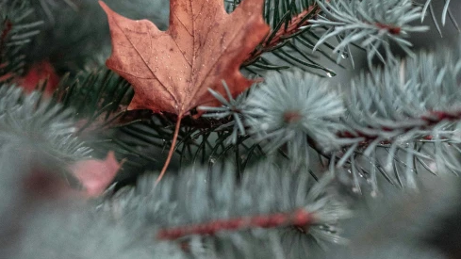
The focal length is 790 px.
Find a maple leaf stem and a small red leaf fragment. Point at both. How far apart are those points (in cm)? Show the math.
Maple leaf stem: pixel (171, 149), depth ≈ 35.7 cm
Small red leaf fragment: pixel (96, 174), depth ≈ 34.8 cm
Difference in the image plane ≈ 3.4 cm
Depth difference = 35.7 − 34.8 = 0.9 cm
Total distance = √(difference in the image plane² + depth difference²) = √(3.4² + 0.9²) = 3.5 cm
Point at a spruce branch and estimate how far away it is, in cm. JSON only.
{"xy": [236, 206], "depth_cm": 30.1}
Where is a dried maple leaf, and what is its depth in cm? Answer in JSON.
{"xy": [188, 40], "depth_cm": 38.0}
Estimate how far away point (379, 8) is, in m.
0.34
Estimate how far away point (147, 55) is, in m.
0.38
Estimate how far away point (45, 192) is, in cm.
29.0
